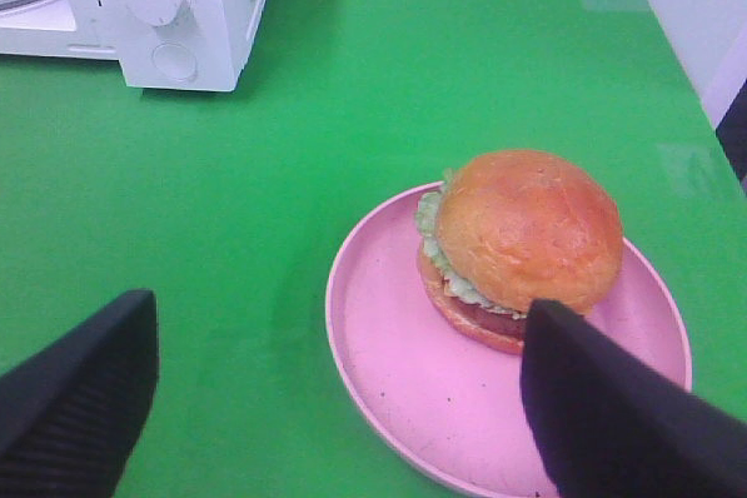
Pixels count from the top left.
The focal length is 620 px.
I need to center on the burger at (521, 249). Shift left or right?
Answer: right
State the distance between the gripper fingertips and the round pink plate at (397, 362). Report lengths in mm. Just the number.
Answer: 273
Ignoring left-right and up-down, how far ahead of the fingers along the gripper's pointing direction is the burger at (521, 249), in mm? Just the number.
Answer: 196
